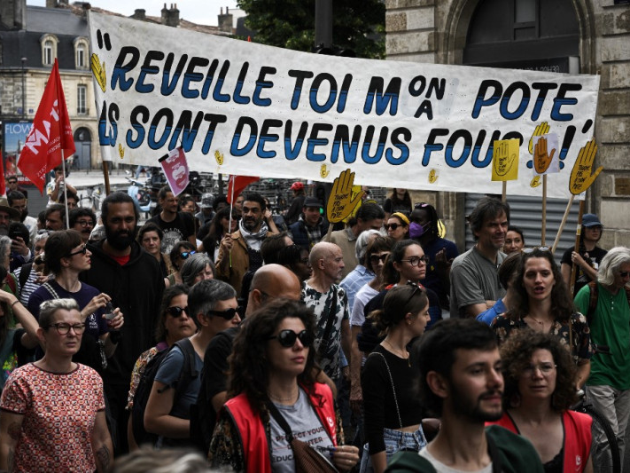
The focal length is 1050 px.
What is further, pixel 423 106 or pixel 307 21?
pixel 307 21

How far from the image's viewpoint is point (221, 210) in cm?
1105

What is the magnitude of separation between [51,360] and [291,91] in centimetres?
470

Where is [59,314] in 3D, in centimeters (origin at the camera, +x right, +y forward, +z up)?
(-122, 508, -37)

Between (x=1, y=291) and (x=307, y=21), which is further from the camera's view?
(x=307, y=21)

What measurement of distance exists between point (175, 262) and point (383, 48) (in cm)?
2693

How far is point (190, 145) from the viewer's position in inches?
350

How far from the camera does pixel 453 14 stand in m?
15.7

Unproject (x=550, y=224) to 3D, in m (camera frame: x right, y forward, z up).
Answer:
(3.34, 14.90, 0.18)

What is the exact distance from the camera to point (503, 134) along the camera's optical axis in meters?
9.49

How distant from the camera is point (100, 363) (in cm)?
623

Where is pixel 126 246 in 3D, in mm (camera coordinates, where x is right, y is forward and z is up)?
(-1221, 6842, -63)

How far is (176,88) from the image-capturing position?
8.85m

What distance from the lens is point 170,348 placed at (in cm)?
530

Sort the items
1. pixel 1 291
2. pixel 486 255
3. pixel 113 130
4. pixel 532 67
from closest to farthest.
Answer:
pixel 1 291 → pixel 486 255 → pixel 113 130 → pixel 532 67

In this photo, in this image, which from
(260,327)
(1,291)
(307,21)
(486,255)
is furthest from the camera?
(307,21)

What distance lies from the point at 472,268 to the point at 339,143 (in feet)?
9.76

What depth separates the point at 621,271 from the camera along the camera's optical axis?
22.3ft

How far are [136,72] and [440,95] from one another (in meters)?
2.76

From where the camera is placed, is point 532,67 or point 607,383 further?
point 532,67

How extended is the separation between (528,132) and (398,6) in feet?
24.8

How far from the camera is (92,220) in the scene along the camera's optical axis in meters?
8.71

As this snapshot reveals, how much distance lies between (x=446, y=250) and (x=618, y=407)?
2.26 m
